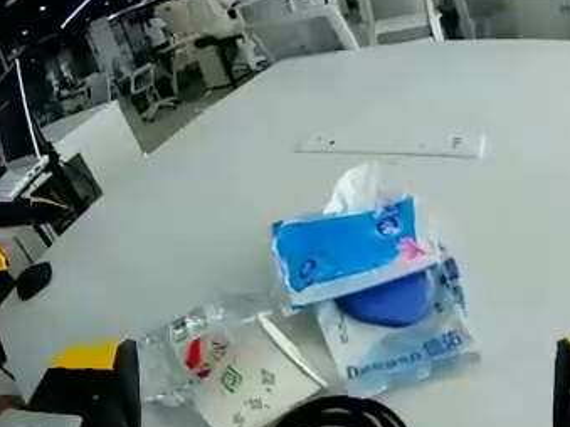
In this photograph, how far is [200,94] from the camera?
436.5 centimetres

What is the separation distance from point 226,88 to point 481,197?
415.4 centimetres

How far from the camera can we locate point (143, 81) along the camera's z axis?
14.609ft

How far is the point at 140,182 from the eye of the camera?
75.8cm

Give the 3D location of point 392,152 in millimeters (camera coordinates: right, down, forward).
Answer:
(158, -90, 500)

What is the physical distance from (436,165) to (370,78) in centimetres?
44.0

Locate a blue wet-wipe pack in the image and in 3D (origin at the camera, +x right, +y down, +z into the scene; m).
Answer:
(406, 335), at (0.096, 0.101, 0.266)

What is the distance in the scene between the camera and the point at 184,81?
4592 mm

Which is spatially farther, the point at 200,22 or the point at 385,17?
the point at 200,22

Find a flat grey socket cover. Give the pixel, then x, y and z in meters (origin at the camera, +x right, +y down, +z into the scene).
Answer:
(392, 143), at (0.164, -0.107, 0.520)

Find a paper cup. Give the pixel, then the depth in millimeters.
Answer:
(253,385), 229 millimeters

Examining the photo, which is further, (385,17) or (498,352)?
(385,17)

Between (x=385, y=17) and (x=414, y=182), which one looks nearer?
(x=414, y=182)

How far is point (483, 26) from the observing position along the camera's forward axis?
0.895m

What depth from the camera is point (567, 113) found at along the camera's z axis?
1.379 feet

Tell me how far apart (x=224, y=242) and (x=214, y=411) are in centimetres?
26.5

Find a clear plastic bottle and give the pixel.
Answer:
(179, 365)

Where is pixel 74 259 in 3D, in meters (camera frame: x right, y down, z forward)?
(-0.402, 0.093, 0.587)

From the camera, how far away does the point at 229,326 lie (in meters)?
0.290

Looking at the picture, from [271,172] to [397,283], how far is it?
0.327m

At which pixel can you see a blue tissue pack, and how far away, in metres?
[347, 246], 0.305 metres

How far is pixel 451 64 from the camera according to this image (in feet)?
2.356
